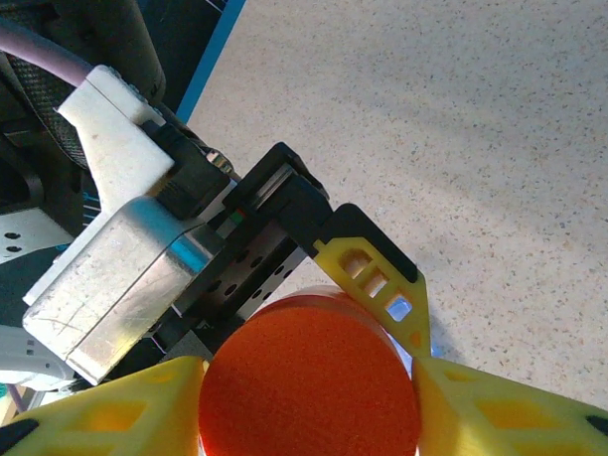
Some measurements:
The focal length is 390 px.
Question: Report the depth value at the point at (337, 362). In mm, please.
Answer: Depth: 85 millimetres.

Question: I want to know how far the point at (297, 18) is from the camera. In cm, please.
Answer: The point at (297, 18) sits about 58.2 centimetres away.

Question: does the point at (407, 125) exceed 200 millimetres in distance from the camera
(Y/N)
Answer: Y.

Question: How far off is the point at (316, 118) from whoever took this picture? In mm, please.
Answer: Depth: 506 millimetres.

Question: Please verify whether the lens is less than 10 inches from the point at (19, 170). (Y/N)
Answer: Y.

